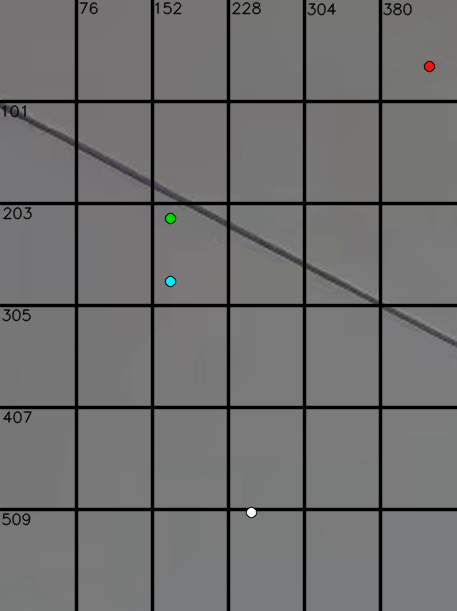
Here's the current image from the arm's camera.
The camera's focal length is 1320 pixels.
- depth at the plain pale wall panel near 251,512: 25.4 in
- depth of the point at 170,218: 25.4 in
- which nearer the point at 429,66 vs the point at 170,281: the point at 170,281
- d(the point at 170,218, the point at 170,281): 1.2 in
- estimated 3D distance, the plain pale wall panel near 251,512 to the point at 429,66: 10.7 in
